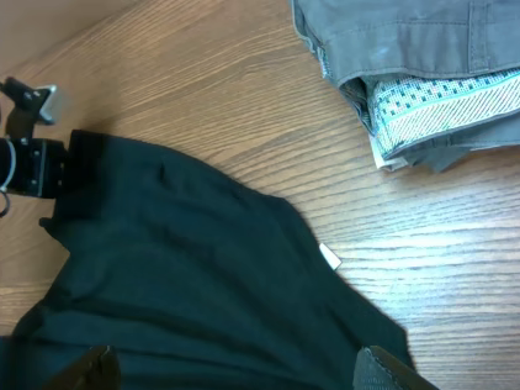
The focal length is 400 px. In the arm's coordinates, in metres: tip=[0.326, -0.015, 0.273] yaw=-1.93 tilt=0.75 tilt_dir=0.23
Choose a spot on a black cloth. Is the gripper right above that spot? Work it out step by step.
Black cloth: pixel (199, 285)
Where the gripper would land: (387, 311)
Gap right in the image ≈ -0.192 m
Gap up in the image ≈ 0.022 m
Image right, in the arm's axes = (cos(yaw), sin(yaw)) = (cos(-1.93), sin(-1.93)) = (-0.352, -0.936)
Image up, in the arm's axes = (-sin(yaw), cos(yaw)) = (0.936, -0.352)
Move = gap right * image right + gap up * image up = -0.192 * (-0.352, -0.936) + 0.022 * (0.936, -0.352) = (0.088, 0.172) m
New position = tip + move = (0.326, -0.015) + (0.088, 0.172) = (0.414, 0.157) m
Length of the move = sqrt(0.088^2 + 0.172^2) = 0.193 m
Lined up (within 0.02 m)? 0.193 >= 0.02, so no
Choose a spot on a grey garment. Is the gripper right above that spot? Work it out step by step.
Grey garment: pixel (375, 38)
Where the gripper would land: (387, 311)
Gap right in the image ≈ 0.017 m (measured in the arm's xy plane; from this camera angle, the point appears left of the landing spot)
Gap up in the image ≈ 0.179 m
Image right, in the arm's axes = (cos(yaw), sin(yaw)) = (cos(-1.93), sin(-1.93)) = (-0.352, -0.936)
Image up, in the arm's axes = (-sin(yaw), cos(yaw)) = (0.936, -0.352)
Move = gap right * image right + gap up * image up = 0.017 * (-0.352, -0.936) + 0.179 * (0.936, -0.352) = (0.162, -0.079) m
New position = tip + move = (0.326, -0.015) + (0.162, -0.079) = (0.488, -0.094) m
Length of the move = sqrt(0.162^2 + (-0.079)^2) = 0.180 m
Lined up (within 0.02 m)? 0.180 >= 0.02, so no
